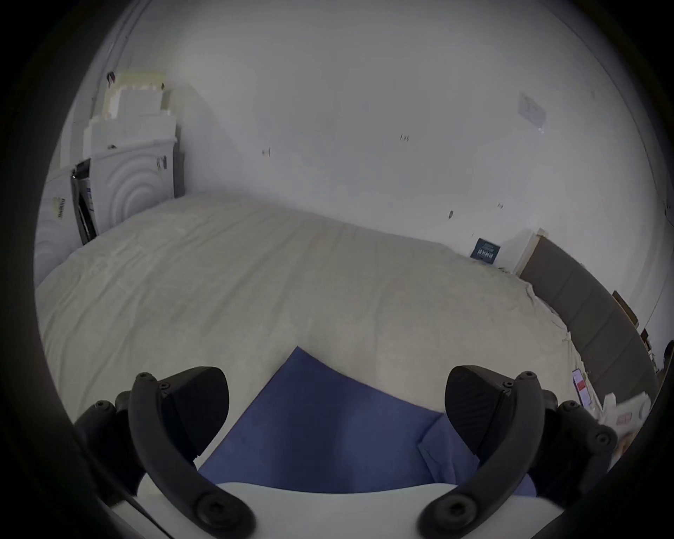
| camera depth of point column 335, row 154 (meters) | 0.825 |
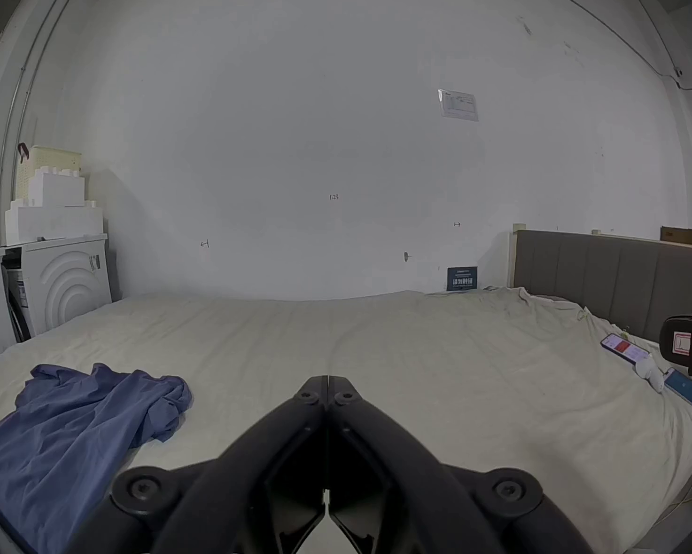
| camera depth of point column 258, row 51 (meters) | 1.000 |
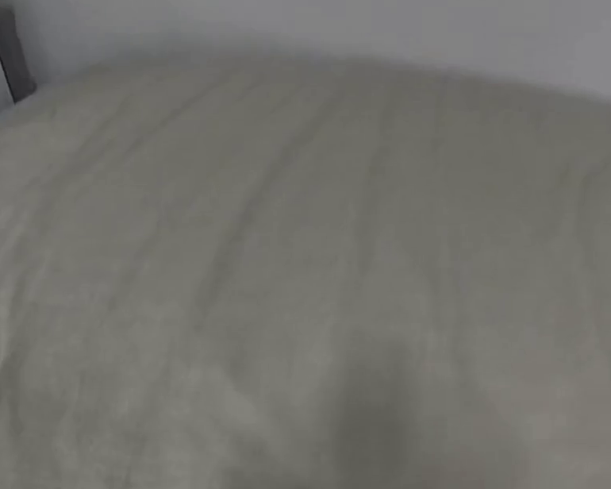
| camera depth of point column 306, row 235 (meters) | 0.380 |
